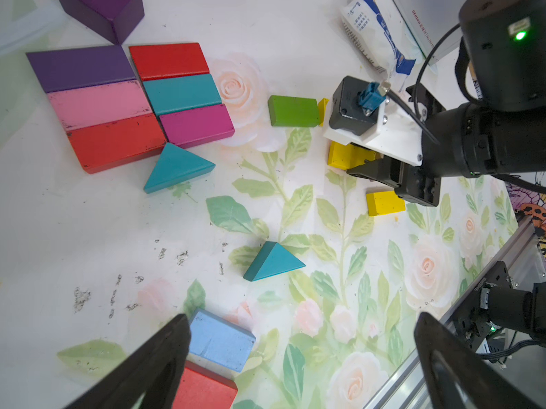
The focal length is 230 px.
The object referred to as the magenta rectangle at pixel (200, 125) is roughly 2.3 inches long.
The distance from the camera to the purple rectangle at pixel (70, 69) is 7.0 inches.
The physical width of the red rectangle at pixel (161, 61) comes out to 1.2 inches.
